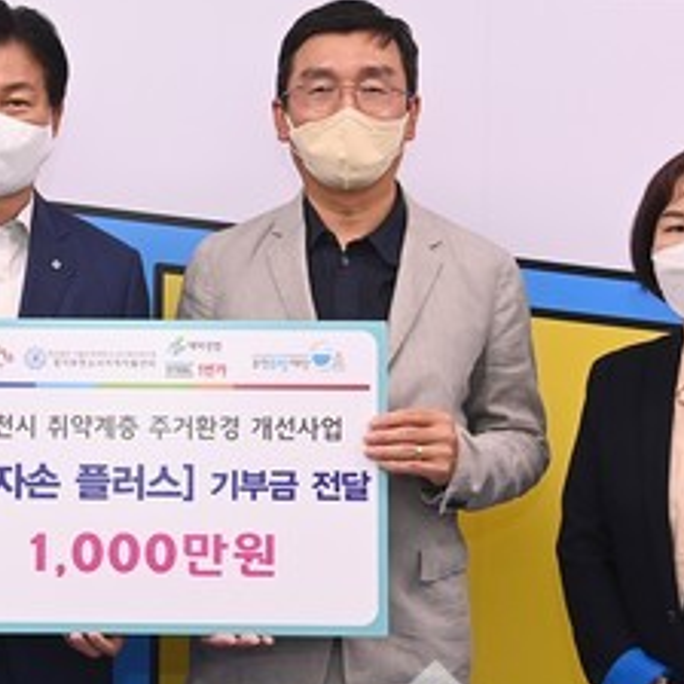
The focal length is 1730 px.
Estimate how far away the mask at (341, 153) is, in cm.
217.0
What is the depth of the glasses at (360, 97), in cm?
219.0
